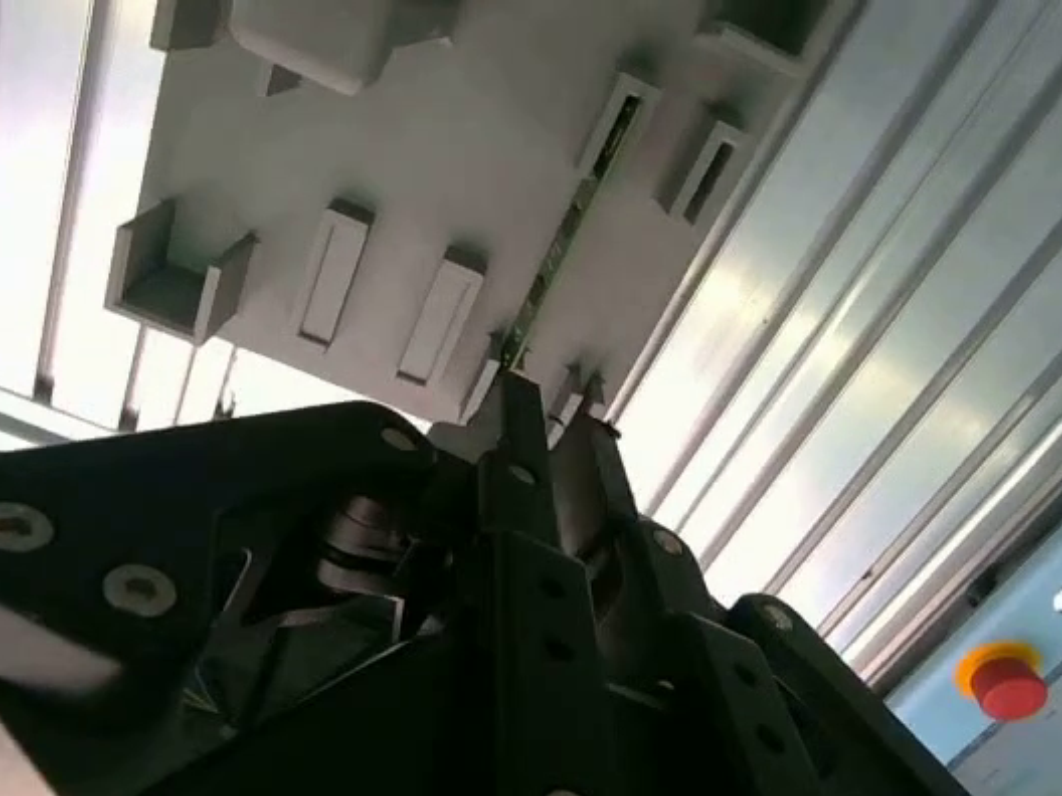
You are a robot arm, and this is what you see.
The estimated width of the red button is 1.0 in.
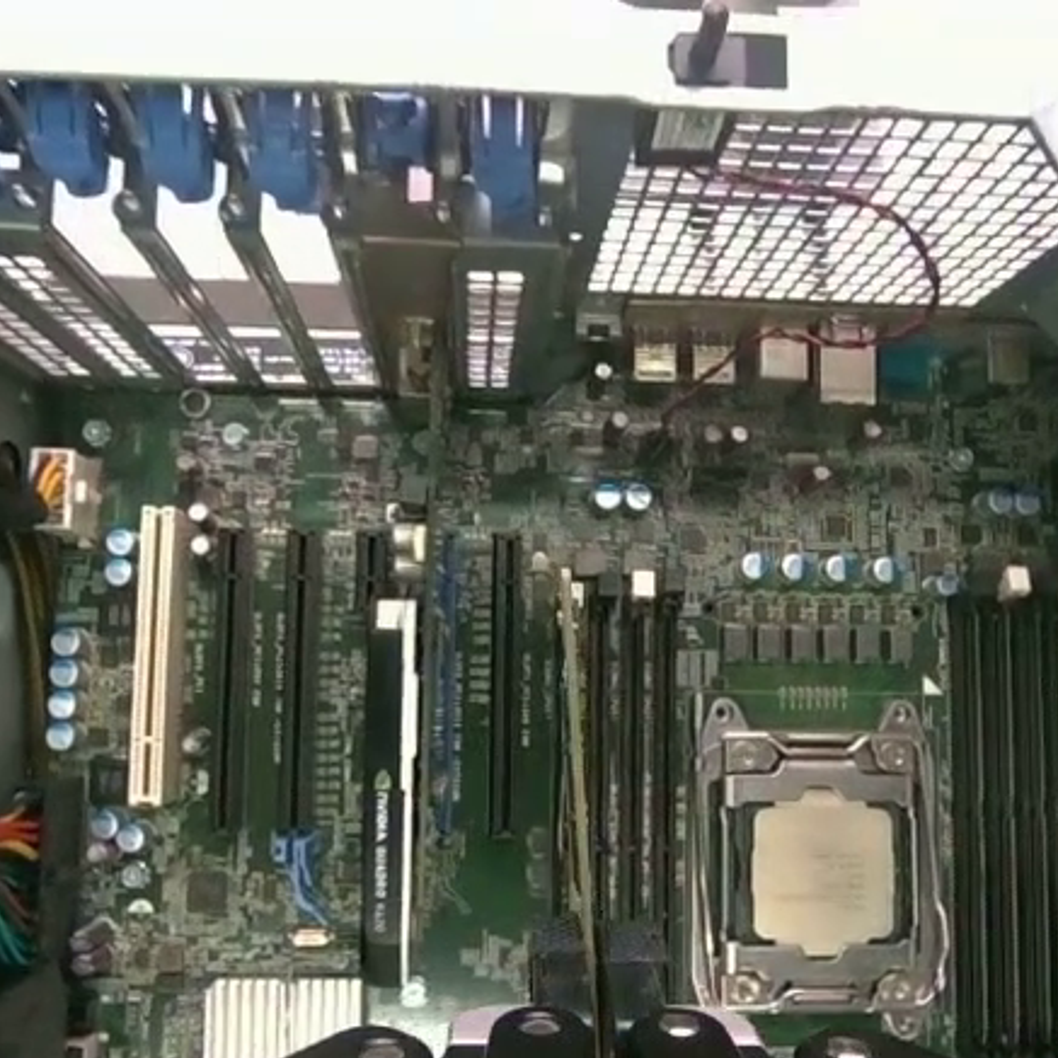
The estimated width of the CPU socket is 2.9 in.
